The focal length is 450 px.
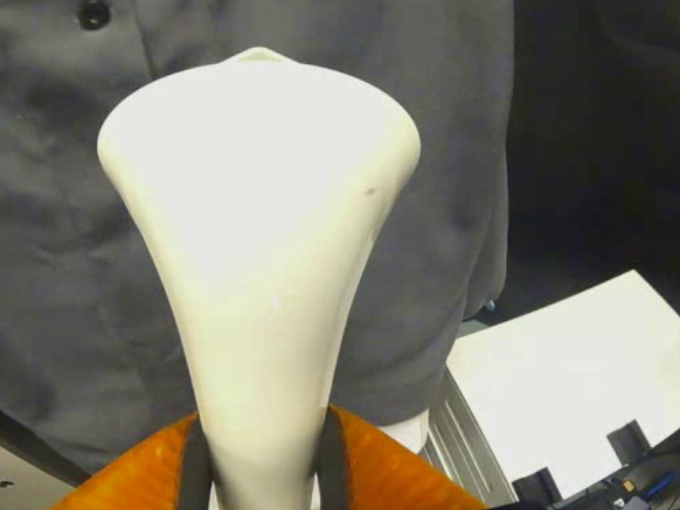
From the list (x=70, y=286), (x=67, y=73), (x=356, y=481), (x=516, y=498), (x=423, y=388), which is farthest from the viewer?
(x=516, y=498)

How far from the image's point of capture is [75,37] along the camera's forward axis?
6.00 inches

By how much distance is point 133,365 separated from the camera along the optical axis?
0.866ft

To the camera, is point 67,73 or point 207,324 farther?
point 67,73

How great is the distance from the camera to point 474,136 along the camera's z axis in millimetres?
264

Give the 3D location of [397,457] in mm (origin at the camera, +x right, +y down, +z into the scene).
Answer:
(17, 62, 109)

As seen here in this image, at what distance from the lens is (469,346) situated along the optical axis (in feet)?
2.48

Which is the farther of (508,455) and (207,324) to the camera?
(508,455)

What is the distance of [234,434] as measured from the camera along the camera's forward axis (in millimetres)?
118

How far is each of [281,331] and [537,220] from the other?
1195mm

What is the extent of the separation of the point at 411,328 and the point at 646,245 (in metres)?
0.99

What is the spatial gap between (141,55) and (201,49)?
1.13 inches

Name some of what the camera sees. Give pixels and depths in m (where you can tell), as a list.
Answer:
- cream-white garment steamer (260,192)
- dark grey short-sleeved shirt (18,137): 0.172 m
- white table (579,369): 0.676 m

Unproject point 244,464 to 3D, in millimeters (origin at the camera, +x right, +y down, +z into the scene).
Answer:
(-25, 71, 117)

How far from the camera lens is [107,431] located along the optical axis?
274 mm

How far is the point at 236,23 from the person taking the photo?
18.1 centimetres

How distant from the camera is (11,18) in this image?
0.14m

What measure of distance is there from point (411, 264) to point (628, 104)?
92.0 cm
